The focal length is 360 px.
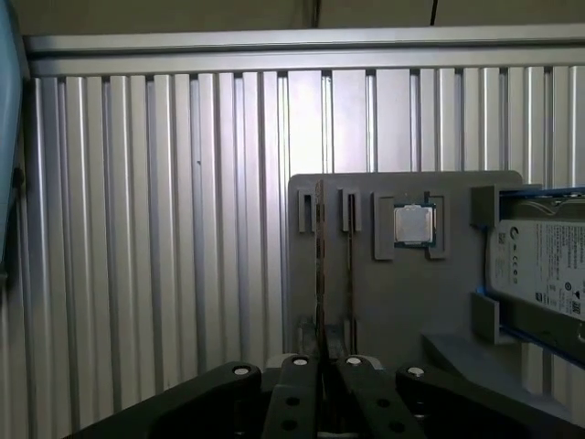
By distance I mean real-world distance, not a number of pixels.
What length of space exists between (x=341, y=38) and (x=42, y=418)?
1.433 ft

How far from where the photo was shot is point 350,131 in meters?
0.319

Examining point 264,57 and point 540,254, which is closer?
point 540,254

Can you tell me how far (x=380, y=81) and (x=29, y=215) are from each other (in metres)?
0.337

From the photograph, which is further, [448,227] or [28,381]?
[28,381]

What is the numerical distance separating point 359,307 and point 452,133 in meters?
0.174

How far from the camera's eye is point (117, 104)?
321 millimetres

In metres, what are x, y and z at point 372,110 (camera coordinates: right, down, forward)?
(0.070, -0.100, 0.319)

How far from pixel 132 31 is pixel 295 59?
15.2 centimetres

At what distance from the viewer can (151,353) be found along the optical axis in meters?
0.325

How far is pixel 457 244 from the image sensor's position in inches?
12.36

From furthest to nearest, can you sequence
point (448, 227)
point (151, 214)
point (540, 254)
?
1. point (151, 214)
2. point (448, 227)
3. point (540, 254)

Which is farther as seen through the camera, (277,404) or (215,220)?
(215,220)

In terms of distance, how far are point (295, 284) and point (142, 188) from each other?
0.529ft

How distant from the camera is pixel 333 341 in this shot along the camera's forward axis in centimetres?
14.0

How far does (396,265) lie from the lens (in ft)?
1.034

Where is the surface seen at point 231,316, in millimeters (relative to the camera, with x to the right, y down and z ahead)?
(-55, 84, 324)

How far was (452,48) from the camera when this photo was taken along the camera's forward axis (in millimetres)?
317

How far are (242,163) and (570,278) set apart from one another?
253 millimetres

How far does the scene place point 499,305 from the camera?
0.950 feet

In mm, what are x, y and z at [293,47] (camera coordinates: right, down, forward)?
(1, -157, 319)

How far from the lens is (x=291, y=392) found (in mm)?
95

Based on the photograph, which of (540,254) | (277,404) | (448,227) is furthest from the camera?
(448,227)
